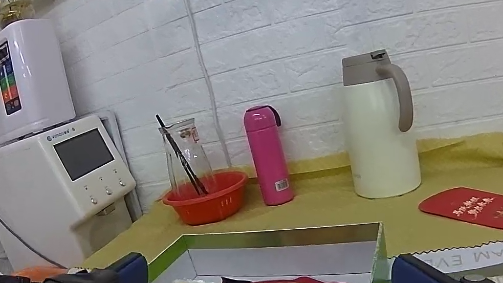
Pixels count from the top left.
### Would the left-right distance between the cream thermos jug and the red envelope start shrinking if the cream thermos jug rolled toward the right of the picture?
yes

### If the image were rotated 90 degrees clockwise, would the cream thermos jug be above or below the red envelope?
above

